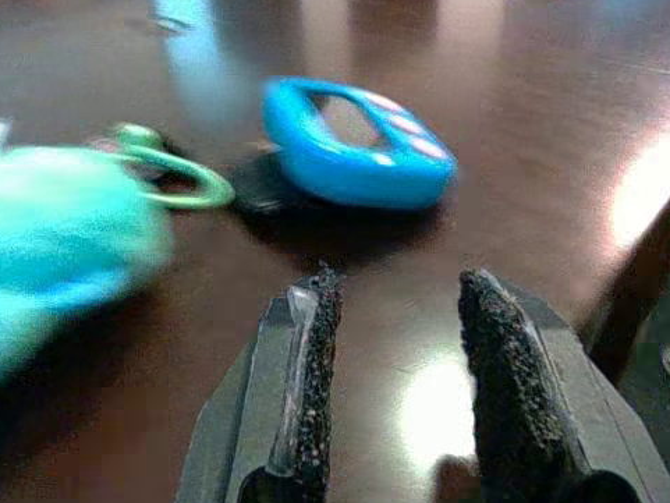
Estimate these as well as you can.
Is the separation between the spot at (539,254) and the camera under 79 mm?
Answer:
no
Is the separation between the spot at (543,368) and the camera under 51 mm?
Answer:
no
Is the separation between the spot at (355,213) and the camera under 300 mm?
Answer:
yes
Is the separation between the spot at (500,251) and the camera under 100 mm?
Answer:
no
